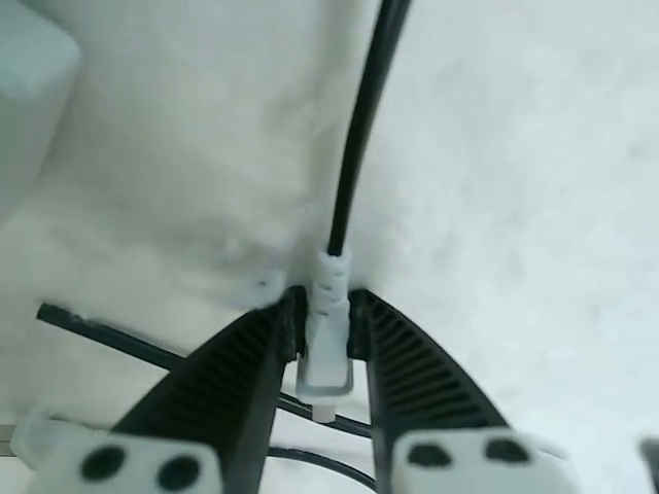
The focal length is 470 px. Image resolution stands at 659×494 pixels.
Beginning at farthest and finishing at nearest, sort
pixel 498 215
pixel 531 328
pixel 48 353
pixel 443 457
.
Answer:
pixel 48 353 > pixel 531 328 > pixel 498 215 > pixel 443 457

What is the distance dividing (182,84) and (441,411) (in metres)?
0.078

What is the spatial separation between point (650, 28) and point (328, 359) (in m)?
0.097

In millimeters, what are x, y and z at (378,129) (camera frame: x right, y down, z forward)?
(11, -22, 90)

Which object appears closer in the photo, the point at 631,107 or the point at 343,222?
the point at 631,107

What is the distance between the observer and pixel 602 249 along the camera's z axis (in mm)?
106

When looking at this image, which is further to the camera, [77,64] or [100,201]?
[100,201]

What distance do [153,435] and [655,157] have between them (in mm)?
106

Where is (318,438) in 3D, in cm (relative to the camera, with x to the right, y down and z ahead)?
(-0.2, 7.4, 17.6)

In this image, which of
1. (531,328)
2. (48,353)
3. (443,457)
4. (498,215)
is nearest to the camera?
(443,457)

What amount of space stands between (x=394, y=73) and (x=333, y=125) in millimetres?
15

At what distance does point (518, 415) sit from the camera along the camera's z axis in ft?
0.508

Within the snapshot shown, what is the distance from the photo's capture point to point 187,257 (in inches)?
4.63

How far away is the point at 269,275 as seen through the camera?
0.391ft

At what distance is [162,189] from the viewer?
0.342 feet

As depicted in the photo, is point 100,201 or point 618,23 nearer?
point 618,23

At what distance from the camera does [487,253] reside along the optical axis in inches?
4.30

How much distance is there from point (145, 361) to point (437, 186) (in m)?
0.104

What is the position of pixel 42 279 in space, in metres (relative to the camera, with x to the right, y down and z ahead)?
(-0.076, 0.010, 0.127)

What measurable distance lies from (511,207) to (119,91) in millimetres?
82

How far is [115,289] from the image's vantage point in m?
0.128

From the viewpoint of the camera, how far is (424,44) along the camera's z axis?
0.079 meters

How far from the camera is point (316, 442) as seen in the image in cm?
17.8
